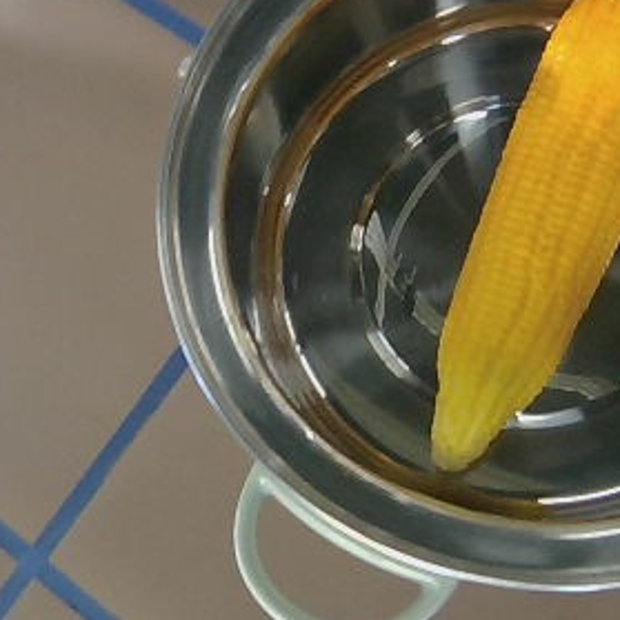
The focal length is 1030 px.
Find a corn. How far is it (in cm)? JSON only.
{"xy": [594, 118], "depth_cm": 35.4}
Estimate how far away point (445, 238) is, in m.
0.414
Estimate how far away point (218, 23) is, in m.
0.353
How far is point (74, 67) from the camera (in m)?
0.503
